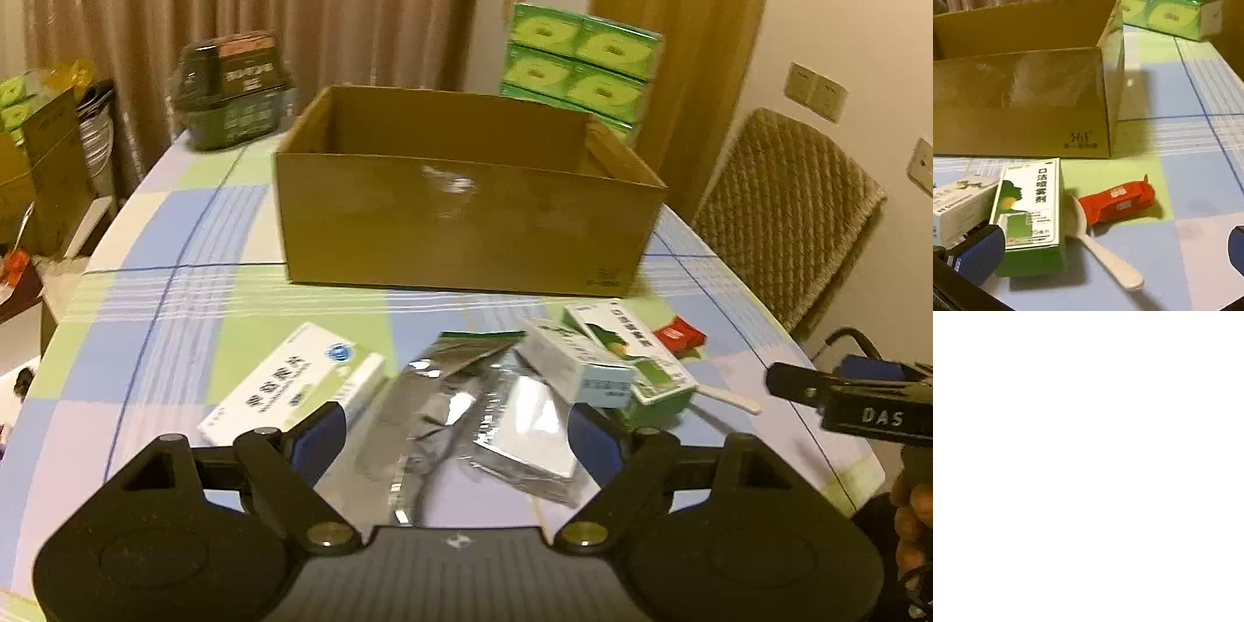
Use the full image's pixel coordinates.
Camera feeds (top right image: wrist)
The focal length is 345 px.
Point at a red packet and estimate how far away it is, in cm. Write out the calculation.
Position in the image: (1118, 203)
Edge pixels: (1084, 214), (1154, 190)
Size in pixels = √((1154 - 1084)² + (214 - 190)²) = 74 px
Actual size ≈ 6.4 cm
Depth = focal length · actual size / size in pixels = 345 · 6.4 / 74 = 29.8 cm
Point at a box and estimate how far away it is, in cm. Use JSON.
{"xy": [989, 104], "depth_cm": 33.6}
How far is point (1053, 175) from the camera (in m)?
0.289
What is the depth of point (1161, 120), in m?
0.426
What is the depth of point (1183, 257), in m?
0.262
